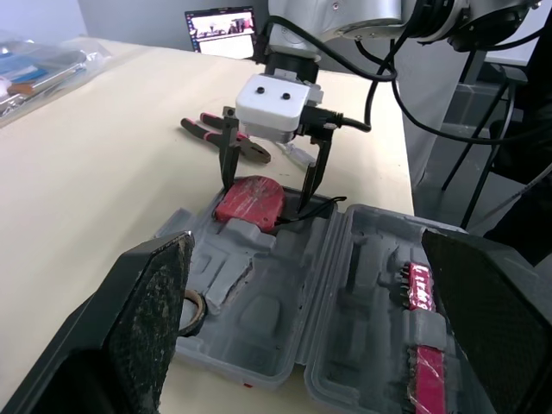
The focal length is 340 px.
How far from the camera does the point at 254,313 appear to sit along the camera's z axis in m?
0.24

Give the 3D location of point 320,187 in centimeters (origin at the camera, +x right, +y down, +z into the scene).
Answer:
(4.5, -2.2, 38.6)

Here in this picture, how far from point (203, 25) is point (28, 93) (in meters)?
0.61

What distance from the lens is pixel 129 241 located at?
30.4 cm

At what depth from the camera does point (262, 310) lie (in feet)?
0.80

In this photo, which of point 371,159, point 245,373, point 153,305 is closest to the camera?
point 153,305

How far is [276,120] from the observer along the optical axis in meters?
0.24

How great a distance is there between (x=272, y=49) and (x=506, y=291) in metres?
0.26

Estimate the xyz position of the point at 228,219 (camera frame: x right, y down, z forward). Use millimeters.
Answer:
(-46, 11, 311)

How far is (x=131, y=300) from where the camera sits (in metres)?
0.06

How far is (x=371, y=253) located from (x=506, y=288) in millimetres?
233

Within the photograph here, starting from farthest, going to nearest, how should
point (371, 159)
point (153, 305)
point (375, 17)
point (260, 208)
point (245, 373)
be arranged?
point (371, 159), point (260, 208), point (375, 17), point (245, 373), point (153, 305)

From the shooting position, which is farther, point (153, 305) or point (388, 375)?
point (388, 375)

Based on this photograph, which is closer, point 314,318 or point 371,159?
point 314,318

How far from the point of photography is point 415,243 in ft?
1.01

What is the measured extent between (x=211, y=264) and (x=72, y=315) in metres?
0.22

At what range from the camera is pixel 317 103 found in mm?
300

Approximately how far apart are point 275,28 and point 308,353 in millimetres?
237

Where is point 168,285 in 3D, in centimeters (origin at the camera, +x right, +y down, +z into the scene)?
(-2.6, 1.9, 8.1)

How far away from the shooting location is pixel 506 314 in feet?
0.21

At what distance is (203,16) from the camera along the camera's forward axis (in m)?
0.97

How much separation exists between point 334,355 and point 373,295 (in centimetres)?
6.1

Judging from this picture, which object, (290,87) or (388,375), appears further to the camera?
(290,87)
